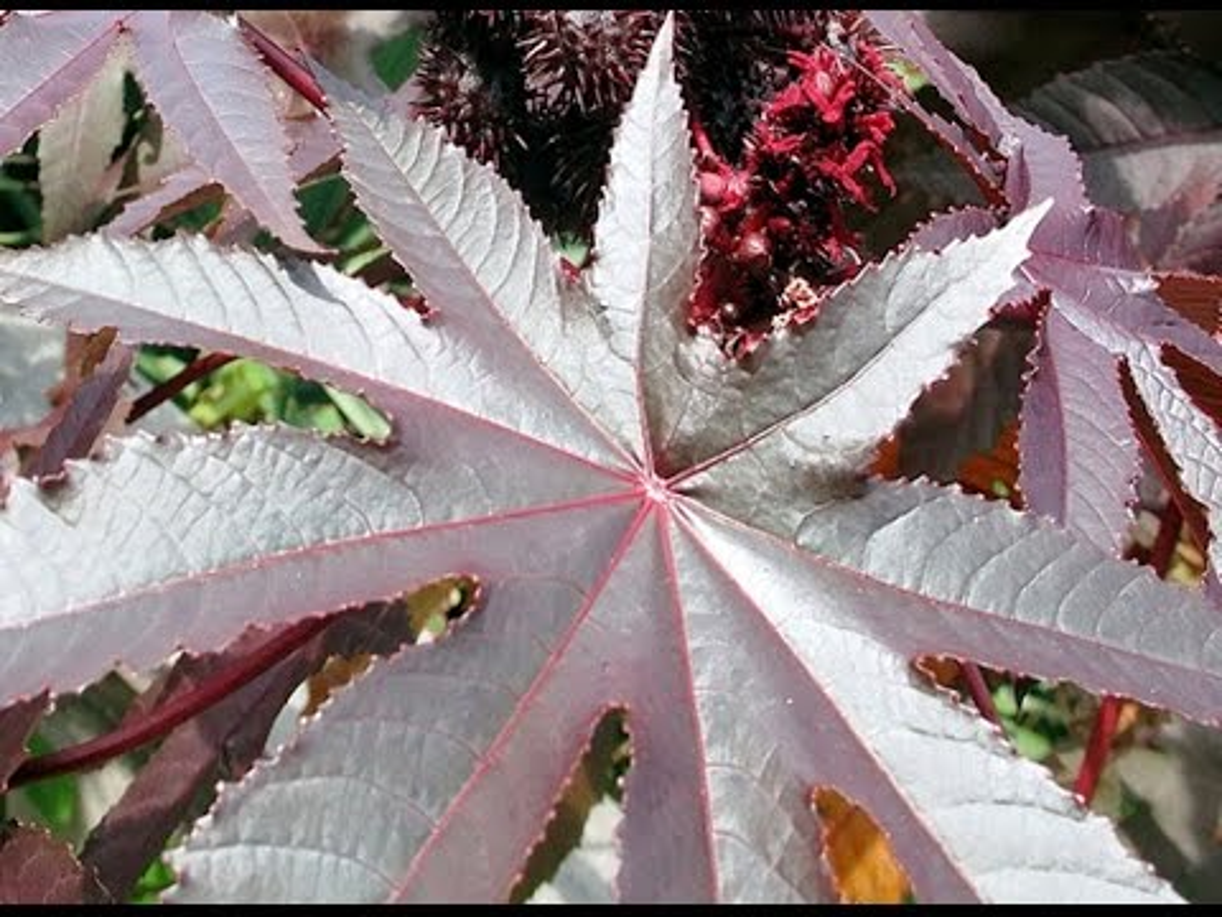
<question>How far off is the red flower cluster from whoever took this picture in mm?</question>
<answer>Roughly 580 millimeters.</answer>
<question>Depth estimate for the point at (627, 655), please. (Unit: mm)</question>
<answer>Roughly 494 millimeters.</answer>
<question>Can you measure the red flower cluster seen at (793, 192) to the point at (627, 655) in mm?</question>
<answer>Roughly 135 millimeters.</answer>
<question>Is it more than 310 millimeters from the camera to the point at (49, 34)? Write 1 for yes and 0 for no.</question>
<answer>1</answer>
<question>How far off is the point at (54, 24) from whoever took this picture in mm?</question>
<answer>Roughly 565 millimeters.</answer>
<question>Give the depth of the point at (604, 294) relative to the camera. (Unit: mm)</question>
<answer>Roughly 526 millimeters.</answer>
